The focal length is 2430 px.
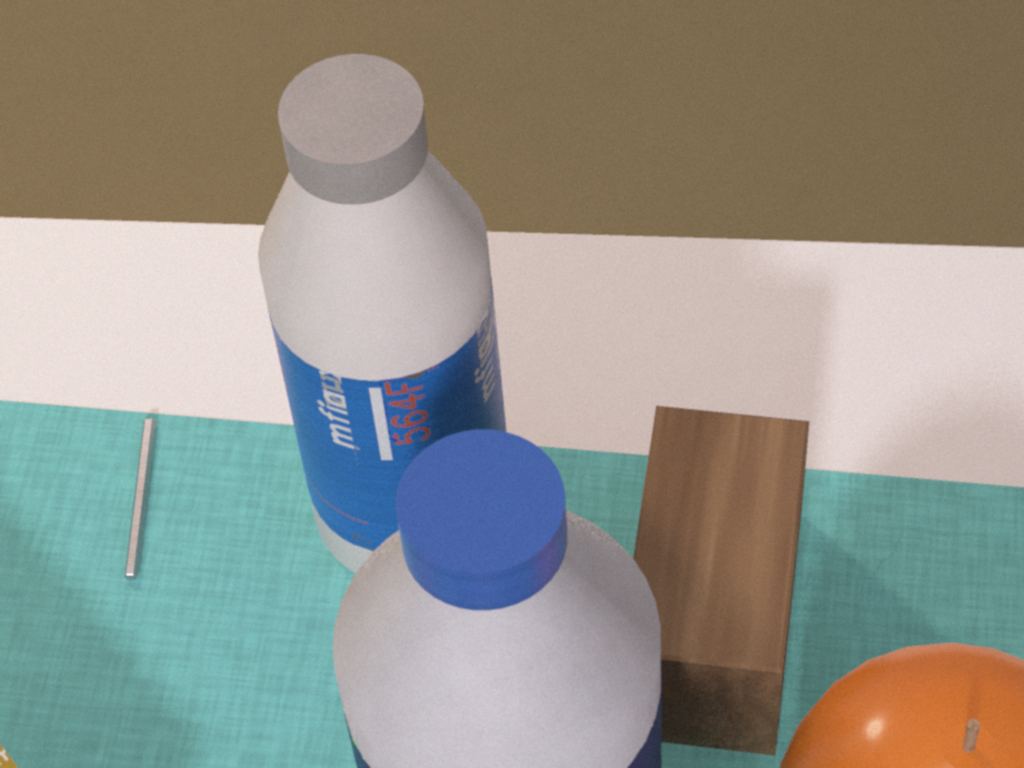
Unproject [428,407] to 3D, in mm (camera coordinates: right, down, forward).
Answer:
(-19, 5, 547)

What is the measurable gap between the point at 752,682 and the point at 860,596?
0.208 feet

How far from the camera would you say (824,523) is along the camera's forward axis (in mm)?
613

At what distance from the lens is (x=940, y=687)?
0.508 m

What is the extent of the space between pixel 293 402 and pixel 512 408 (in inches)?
3.53

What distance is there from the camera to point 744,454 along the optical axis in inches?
22.62

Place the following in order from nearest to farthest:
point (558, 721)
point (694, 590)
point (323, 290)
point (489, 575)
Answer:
point (489, 575), point (558, 721), point (323, 290), point (694, 590)

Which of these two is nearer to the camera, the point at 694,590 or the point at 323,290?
the point at 323,290

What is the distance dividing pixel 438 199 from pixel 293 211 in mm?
31

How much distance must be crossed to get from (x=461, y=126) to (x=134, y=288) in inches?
38.64

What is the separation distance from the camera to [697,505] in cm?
56.7

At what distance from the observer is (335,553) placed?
2.006ft

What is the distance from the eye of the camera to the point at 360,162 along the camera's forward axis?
1.609 ft

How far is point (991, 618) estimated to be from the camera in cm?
59.5

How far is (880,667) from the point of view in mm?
521

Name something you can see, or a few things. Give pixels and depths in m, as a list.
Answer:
- bottle (374, 295): 0.516 m

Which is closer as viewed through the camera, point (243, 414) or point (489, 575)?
point (489, 575)

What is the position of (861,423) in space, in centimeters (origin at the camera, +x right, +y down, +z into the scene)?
(9.1, 1.0, 63.0)
